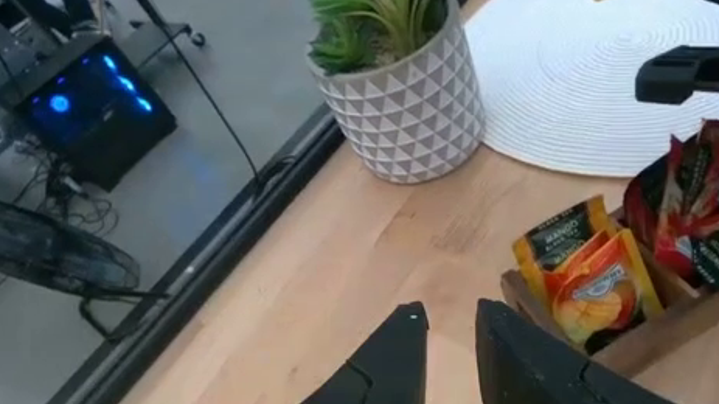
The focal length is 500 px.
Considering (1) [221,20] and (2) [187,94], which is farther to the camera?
(1) [221,20]

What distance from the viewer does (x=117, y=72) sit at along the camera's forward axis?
2.339m

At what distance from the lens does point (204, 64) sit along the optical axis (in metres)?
2.947

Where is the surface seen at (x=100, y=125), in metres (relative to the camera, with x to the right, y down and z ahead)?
(-1.150, -0.339, 2.344)

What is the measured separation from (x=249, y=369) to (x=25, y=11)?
2.903 m

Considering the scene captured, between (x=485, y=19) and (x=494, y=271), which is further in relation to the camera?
(x=485, y=19)

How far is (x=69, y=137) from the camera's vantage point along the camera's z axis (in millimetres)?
2273

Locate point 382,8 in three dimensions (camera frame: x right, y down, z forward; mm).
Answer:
(17, -138, 366)

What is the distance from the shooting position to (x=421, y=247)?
0.412m

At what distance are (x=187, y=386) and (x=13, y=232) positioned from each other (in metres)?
1.438

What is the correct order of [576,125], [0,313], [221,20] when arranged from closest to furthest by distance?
[576,125] < [0,313] < [221,20]

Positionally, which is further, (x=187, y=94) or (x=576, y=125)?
(x=187, y=94)

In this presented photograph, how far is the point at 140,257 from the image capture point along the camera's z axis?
6.598ft

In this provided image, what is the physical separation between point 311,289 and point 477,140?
199mm

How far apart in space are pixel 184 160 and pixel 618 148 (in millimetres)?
2214

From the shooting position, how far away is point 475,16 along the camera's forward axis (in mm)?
609

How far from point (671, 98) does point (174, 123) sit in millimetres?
2583

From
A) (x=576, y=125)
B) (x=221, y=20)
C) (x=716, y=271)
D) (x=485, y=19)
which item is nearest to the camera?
(x=716, y=271)

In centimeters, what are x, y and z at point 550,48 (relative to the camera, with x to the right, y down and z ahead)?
(20.1, -16.0, 52.0)

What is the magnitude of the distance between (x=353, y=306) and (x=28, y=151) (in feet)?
8.803

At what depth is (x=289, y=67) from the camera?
8.573 ft

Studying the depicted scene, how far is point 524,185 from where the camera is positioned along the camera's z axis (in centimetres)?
41.6

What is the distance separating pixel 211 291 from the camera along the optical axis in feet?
1.516
